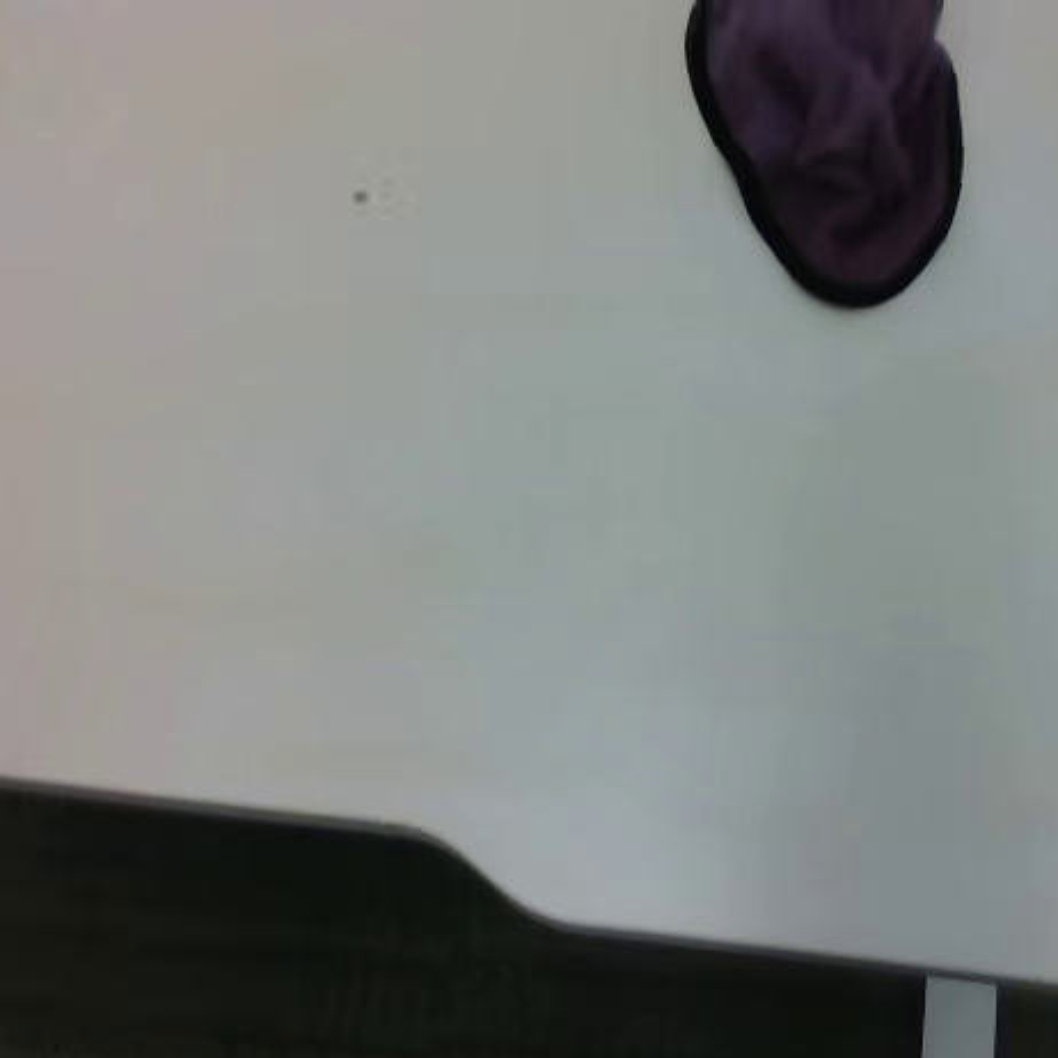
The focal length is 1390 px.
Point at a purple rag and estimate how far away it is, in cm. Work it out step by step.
Location: (830, 97)
Endpoints: (722, 153), (960, 153)
Apparent size = 960 − 722 = 238 px
True size ≈ 9.7 cm
Depth = focal length × true size / apparent size = 1390 × 9.7 / 238 = 56.7 cm
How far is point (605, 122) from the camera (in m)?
0.576
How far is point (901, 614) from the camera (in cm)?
50.2
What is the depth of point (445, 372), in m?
0.534
